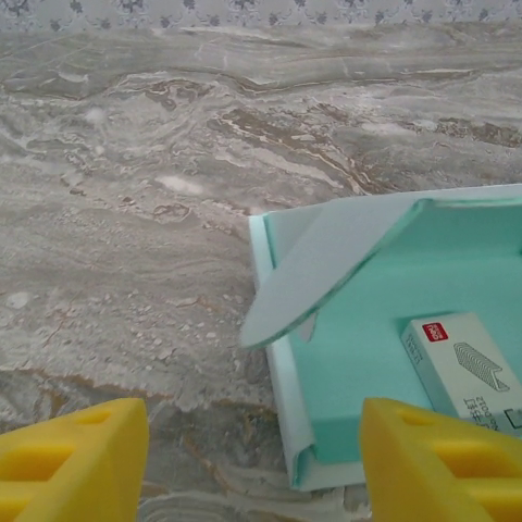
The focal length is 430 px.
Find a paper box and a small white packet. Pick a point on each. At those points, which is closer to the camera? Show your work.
Paper box: at (371, 348), depth: about 19.1 cm
Small white packet: at (469, 372), depth: about 16.8 cm
Depths: 16.8 < 19.1
Closer: small white packet
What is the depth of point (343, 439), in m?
0.17
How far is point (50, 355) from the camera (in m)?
0.19
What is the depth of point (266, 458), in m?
0.16
